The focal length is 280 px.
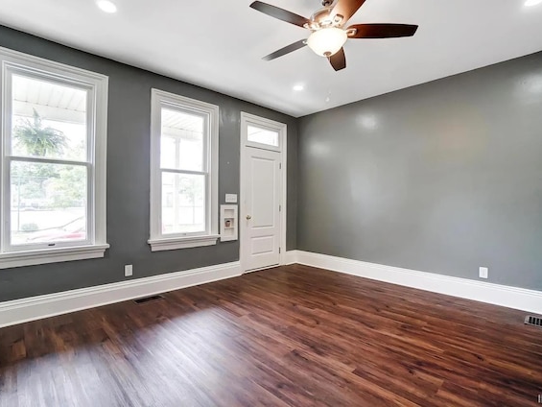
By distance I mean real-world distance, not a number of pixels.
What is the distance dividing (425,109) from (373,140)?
0.82 meters

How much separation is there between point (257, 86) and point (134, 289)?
326 centimetres

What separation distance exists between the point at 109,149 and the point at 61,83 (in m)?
0.82

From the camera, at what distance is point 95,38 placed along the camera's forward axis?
2843mm

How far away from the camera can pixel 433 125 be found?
156 inches

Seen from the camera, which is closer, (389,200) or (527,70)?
(527,70)

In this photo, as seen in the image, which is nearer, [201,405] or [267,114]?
[201,405]

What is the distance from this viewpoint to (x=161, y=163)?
147 inches

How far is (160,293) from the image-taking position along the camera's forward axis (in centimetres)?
361

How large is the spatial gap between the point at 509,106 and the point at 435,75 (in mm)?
939

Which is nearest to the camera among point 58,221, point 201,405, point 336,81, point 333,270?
point 201,405

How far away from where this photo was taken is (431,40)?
2.92 meters

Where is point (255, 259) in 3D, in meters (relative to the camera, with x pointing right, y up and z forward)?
(-0.28, -1.00, 4.92)

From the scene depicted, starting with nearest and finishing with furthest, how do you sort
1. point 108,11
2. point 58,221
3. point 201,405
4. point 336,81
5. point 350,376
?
point 201,405
point 350,376
point 108,11
point 58,221
point 336,81

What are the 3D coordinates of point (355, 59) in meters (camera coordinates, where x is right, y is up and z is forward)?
(0.99, 1.70, 3.28)

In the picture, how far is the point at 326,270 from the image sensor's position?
5041mm

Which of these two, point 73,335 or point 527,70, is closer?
point 73,335

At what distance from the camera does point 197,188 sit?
4.14m

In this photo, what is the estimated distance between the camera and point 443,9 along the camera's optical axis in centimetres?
243

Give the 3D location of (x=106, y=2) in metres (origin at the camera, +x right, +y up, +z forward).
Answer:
(-1.41, 1.71, 2.31)

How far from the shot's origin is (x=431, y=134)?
3.98 m

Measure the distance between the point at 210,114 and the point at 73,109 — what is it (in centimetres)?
178

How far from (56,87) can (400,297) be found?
15.8ft
